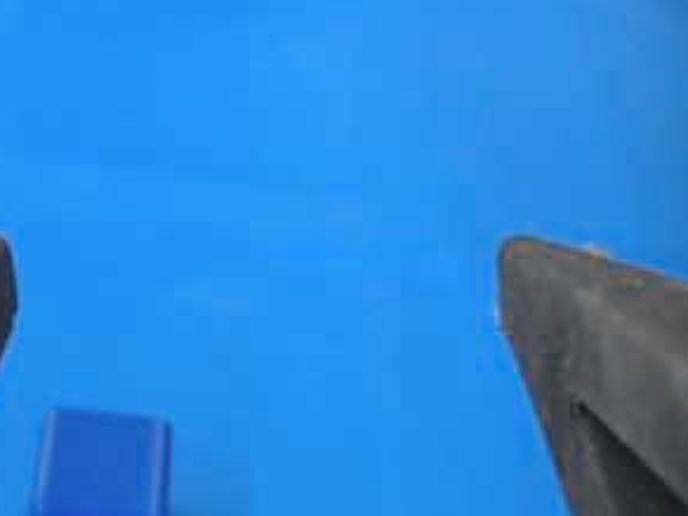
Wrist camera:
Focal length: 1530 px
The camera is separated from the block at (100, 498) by 16.8 in.
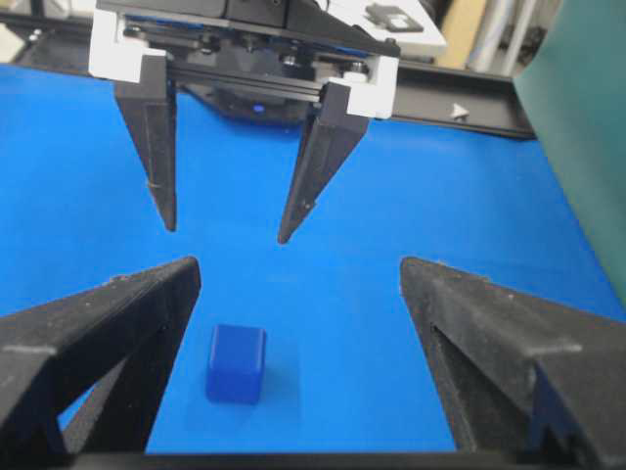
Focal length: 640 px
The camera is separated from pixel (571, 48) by 32.5 in.
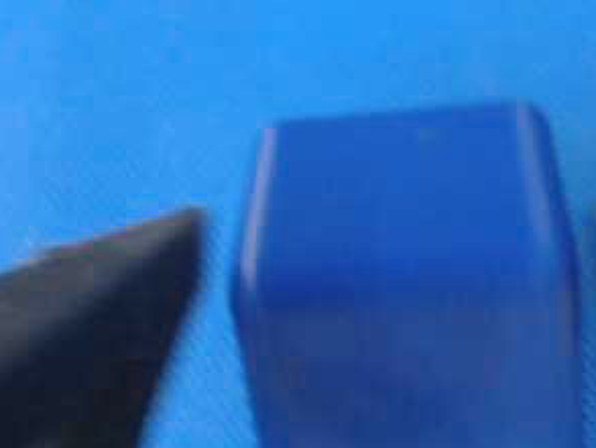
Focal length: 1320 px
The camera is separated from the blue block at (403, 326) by 5.4 in.
